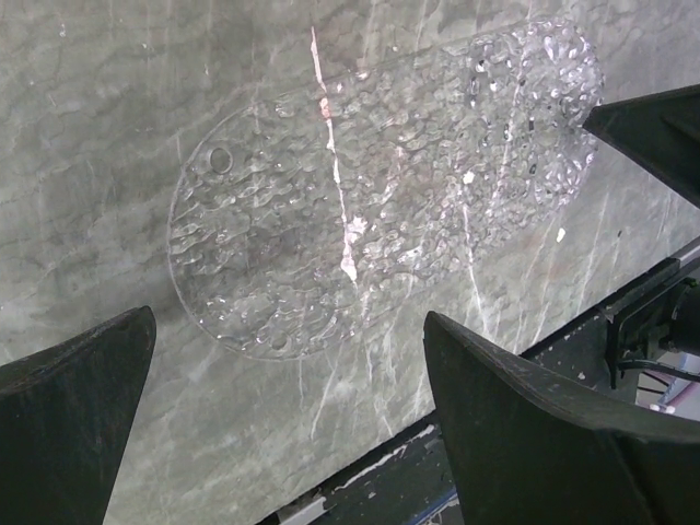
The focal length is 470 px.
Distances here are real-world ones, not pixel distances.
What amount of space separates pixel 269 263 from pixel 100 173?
0.251ft

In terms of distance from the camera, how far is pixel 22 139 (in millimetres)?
140

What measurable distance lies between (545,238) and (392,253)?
134 millimetres

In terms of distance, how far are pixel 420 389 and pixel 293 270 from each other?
0.395 feet

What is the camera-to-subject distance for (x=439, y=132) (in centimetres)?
24.6

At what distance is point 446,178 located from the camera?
256 mm

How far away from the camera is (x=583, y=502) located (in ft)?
0.219

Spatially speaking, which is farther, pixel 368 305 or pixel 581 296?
pixel 581 296

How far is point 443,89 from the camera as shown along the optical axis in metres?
0.242

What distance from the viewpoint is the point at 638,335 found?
417 millimetres

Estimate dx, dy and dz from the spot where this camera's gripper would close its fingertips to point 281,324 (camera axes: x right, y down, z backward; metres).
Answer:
(-0.011, 0.010, -0.065)

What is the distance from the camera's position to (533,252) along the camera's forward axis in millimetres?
318

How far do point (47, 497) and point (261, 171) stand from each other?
0.449 ft

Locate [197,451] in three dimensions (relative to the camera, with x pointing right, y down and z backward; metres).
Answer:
(-0.068, 0.083, -0.202)

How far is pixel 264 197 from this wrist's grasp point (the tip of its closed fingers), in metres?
0.068

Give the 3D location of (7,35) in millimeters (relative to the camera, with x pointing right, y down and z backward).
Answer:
(-103, -69, -133)

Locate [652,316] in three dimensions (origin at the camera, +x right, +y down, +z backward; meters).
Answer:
(0.257, 0.046, -0.425)

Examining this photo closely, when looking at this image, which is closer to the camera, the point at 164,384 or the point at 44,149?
the point at 44,149

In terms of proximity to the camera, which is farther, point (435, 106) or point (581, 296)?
point (581, 296)

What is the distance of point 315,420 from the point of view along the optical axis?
0.784ft

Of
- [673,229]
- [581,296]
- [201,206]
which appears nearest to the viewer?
[201,206]

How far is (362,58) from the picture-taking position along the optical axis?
21.0cm

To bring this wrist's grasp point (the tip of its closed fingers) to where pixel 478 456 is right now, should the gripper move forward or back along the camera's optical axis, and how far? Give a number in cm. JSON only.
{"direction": "back", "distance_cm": 4.4}

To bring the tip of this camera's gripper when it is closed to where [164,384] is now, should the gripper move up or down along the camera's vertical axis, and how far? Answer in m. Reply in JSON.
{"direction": "down", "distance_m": 0.031}

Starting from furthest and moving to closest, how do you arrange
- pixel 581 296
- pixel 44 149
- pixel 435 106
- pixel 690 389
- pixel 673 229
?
pixel 690 389
pixel 673 229
pixel 581 296
pixel 435 106
pixel 44 149

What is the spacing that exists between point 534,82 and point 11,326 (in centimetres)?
28.6

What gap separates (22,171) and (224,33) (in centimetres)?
8.6
